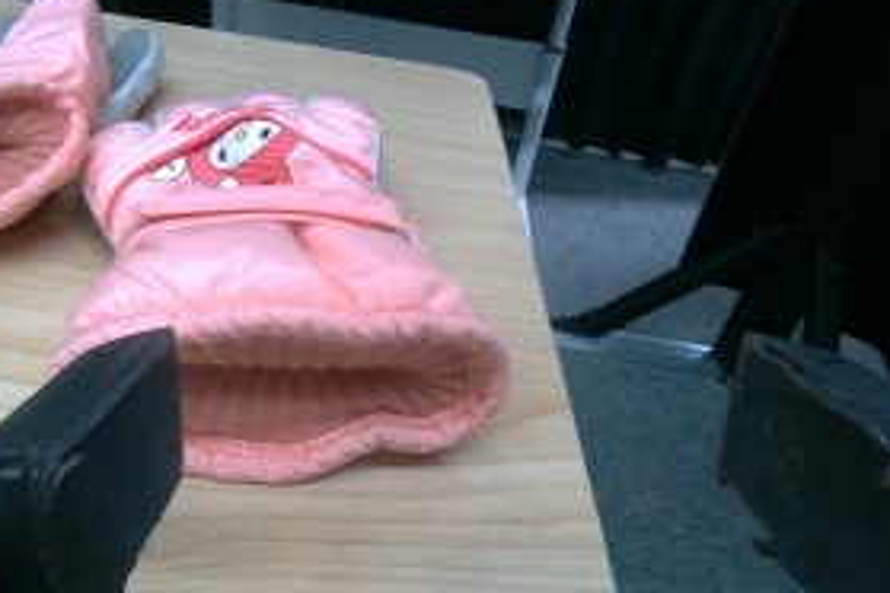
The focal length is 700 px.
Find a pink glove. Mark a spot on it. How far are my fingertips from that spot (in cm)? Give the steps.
Where the fingertips would meet: at (436, 377), depth ≈ 11.2 cm
Pink glove: at (342, 358), depth ≈ 14.7 cm
Ahead = object depth − fingertip depth = 14.7 − 11.2 = 3.5 cm
Right of the fingertips ≈ -1.7 cm
Down from the fingertips ≈ -0.2 cm
Straight-line distance = √(ahead² + right² + down²) = √(3.5² + (-1.7)² + (-0.2)²) = 3.9 cm
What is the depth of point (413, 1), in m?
1.605
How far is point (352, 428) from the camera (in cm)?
16.5
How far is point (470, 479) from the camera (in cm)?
17.4
